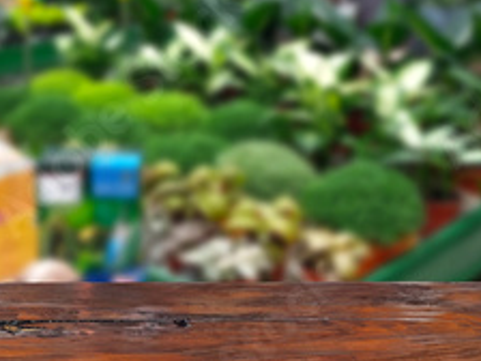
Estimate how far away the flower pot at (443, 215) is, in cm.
209.8
